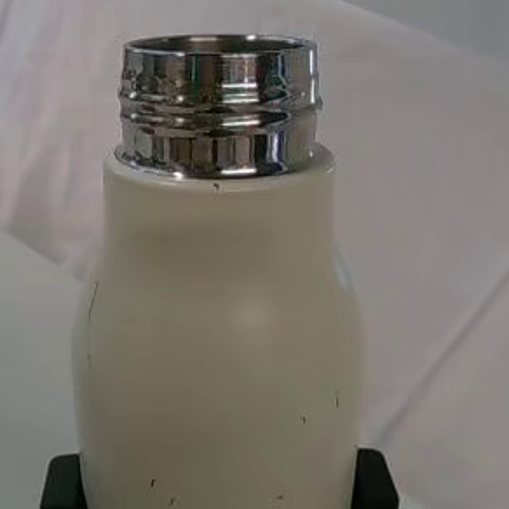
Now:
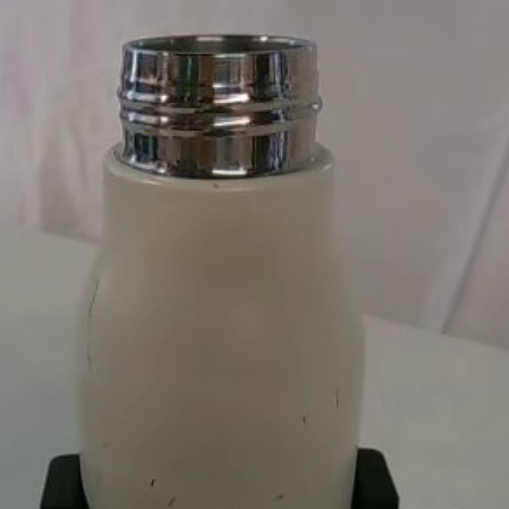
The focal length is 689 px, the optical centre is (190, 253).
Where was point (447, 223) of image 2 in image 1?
[394, 361]
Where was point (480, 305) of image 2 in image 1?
[399, 444]
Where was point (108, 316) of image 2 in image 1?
moved
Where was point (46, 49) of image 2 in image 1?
[74, 62]
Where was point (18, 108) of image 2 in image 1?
[25, 106]
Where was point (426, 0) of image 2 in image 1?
[443, 159]
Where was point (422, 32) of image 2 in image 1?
[431, 185]
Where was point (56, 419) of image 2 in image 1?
out of view
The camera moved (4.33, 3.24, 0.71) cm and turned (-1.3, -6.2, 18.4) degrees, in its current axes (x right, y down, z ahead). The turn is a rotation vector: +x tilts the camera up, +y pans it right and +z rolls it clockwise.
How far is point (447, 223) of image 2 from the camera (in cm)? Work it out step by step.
Same point in image 1: (394, 361)
Lens distortion: small
Corrected for the turn = (394, 361) rotated by (1.3, 6.2, -18.4) degrees = (499, 265)
Shift in x = 499 - 447 = 52 px
Pixels from centre = 499 - 190 = 309 px
Depth = (focal length · move right - pixels from centre · move ahead) / shift = (689 · 4.33 - 309 · 0.71) / 52 = (2983.37 - 219.39) / 52 = 2763.98 / 52 = 53.2 cm
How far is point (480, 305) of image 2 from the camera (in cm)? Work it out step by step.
Same point in image 1: (399, 444)
Lens distortion: small
Corrected for the turn = (399, 444) rotated by (1.3, 6.2, -18.4) degrees = (531, 345)
Shift in x = 531 - 480 = 51 px
Pixels from centre = 531 - 190 = 341 px
Depth = (focal length · move right - pixels from centre · move ahead) / shift = (689 · 4.33 - 341 · 0.71) / 51 = (2983.37 - 242.11) / 51 = 2741.26 / 51 = 53.8 cm
